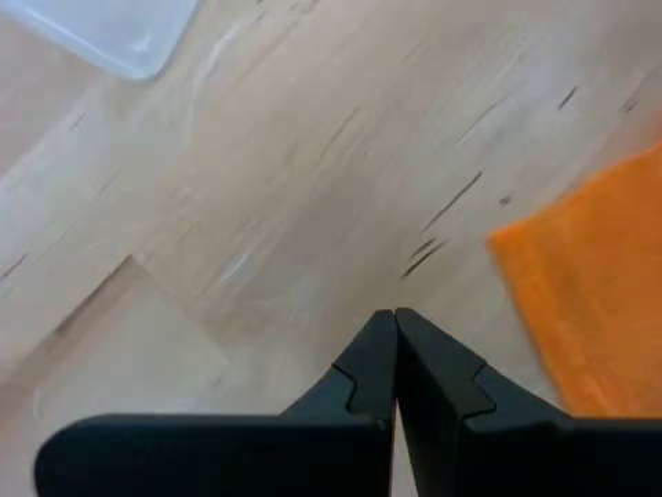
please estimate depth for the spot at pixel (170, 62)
Roughly 14 centimeters from the viewpoint.
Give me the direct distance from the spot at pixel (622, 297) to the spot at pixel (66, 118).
Close to 18 centimeters.
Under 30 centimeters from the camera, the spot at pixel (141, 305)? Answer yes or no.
yes
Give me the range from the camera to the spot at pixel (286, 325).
Maybe 14 centimeters.
